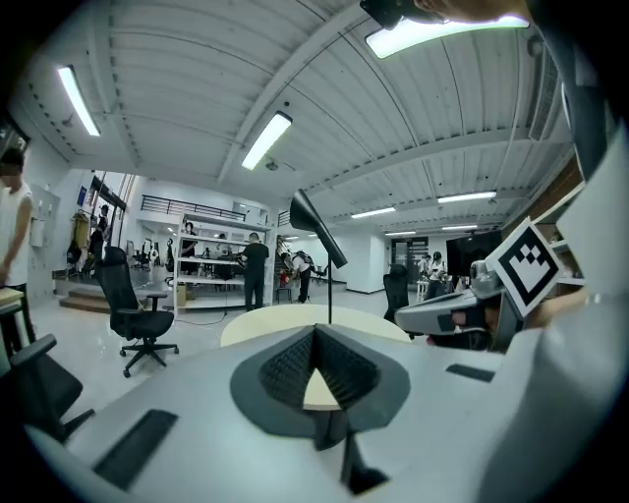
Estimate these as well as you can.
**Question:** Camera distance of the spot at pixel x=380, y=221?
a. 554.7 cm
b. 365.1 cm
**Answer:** a

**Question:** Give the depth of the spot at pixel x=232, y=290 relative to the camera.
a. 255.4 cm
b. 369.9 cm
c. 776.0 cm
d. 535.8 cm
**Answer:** b

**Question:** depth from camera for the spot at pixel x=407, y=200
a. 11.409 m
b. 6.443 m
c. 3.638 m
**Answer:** c

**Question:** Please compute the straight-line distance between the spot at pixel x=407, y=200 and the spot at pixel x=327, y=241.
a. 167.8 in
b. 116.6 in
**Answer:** a

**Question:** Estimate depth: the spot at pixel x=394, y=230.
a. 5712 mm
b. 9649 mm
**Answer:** a

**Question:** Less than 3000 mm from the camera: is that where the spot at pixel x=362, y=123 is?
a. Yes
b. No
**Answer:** a

